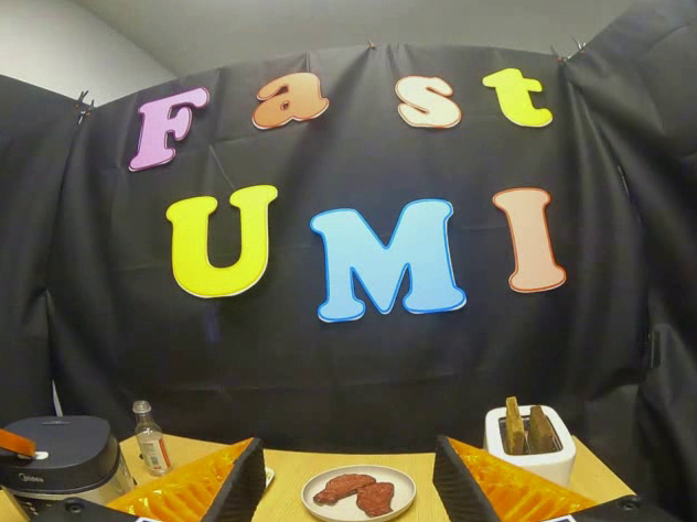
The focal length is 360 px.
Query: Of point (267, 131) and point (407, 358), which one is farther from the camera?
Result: point (267, 131)
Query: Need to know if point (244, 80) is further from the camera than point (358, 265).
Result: Yes
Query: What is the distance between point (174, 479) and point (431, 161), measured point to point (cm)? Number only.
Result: 92
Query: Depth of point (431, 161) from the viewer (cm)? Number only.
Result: 87
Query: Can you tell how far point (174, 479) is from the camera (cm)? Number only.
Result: 9
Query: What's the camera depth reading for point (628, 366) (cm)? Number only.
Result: 70
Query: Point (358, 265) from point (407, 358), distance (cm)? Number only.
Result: 27
